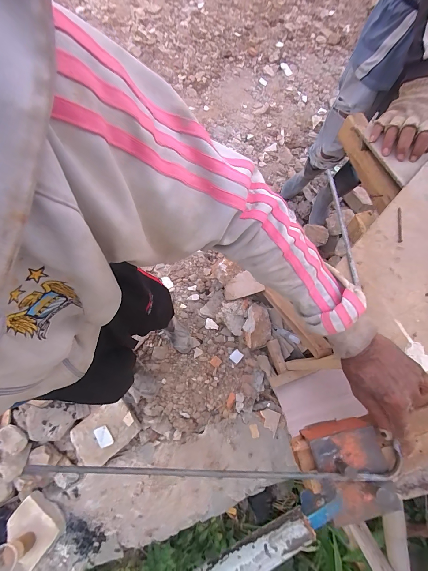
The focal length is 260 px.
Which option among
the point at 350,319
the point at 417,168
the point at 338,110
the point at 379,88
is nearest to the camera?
the point at 350,319

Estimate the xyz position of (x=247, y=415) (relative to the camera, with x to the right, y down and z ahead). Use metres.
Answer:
(0.162, 0.634, 1.251)

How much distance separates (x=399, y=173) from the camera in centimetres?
50.7

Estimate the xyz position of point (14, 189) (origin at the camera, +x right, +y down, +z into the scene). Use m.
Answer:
(-0.093, -0.045, 0.120)

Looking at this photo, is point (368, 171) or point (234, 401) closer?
point (368, 171)

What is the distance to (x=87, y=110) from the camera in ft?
0.479

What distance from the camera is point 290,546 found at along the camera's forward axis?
0.243m

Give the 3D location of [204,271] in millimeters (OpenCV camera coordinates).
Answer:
(-55, -83, 1490)

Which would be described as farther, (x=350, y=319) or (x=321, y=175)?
(x=321, y=175)

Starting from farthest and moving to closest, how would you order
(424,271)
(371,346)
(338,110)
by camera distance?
1. (338,110)
2. (424,271)
3. (371,346)

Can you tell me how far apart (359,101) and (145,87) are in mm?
924

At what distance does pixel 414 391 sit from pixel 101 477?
4.674 feet

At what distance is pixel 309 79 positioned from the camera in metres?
1.911

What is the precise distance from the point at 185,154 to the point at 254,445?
4.359ft

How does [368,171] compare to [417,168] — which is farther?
[368,171]

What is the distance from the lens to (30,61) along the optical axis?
0.110 meters

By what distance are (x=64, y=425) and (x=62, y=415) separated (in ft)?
0.152

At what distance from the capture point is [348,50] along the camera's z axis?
78.87 inches

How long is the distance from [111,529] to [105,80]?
1.604 metres

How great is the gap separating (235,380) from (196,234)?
1.163 m

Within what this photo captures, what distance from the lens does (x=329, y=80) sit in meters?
1.950

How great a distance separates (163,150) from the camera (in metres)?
0.203

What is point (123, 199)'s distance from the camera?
0.189 m
